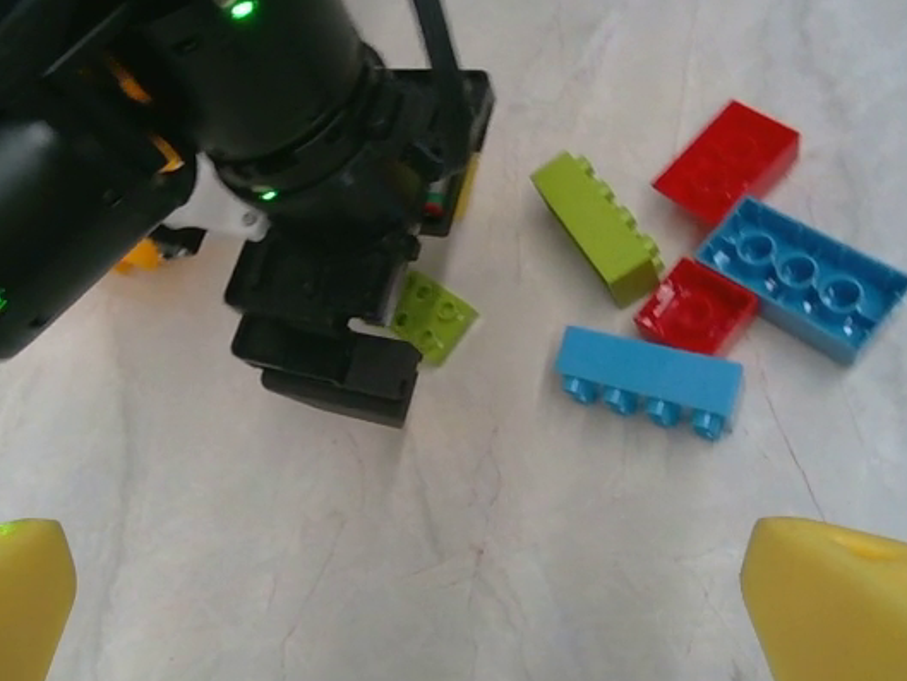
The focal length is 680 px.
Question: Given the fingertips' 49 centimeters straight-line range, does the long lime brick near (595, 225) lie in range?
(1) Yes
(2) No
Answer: 1

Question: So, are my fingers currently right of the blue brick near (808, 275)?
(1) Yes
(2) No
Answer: 2

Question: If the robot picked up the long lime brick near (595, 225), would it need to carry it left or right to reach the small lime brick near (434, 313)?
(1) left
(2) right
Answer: 1

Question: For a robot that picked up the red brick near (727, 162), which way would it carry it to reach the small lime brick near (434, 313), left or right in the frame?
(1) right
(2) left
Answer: 2

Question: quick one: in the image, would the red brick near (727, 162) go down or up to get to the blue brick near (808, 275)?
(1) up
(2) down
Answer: 2

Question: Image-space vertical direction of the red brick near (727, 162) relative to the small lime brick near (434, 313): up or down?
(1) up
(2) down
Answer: 1

